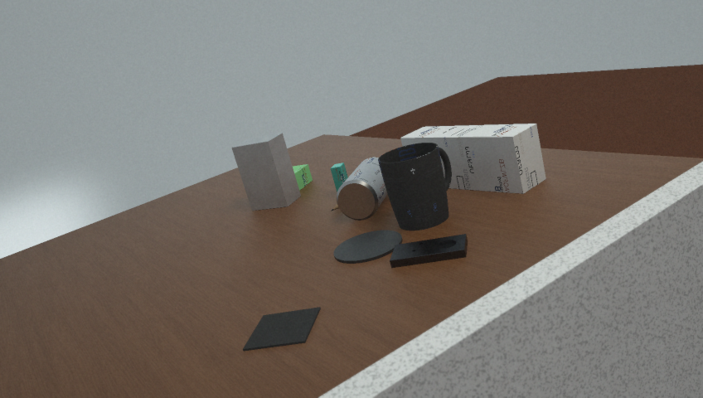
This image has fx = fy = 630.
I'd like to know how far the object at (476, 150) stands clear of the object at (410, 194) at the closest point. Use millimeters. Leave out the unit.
34
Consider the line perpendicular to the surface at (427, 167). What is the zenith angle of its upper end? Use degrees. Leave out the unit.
89
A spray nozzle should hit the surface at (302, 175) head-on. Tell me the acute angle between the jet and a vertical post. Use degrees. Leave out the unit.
89
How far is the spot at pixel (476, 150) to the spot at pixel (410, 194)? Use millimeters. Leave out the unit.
148
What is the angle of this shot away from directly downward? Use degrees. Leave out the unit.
73
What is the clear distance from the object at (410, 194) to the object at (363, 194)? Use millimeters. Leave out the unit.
39
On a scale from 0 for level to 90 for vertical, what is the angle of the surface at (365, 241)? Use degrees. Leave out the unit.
0
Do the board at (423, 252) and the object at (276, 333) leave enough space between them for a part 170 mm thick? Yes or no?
no
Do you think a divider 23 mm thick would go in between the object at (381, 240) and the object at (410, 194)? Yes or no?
no
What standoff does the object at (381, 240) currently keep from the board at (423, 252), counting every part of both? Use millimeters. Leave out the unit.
6
